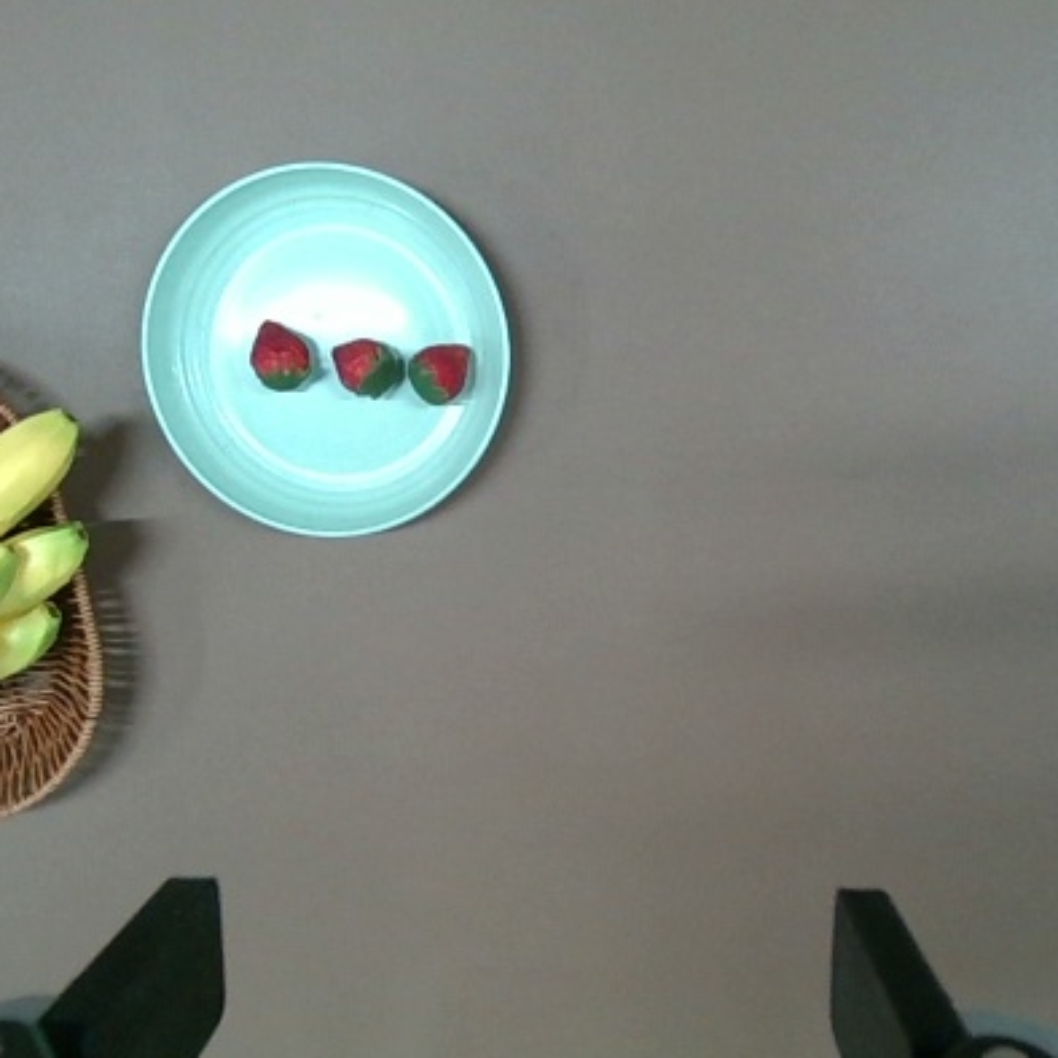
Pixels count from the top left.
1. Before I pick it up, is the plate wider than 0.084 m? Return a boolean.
True
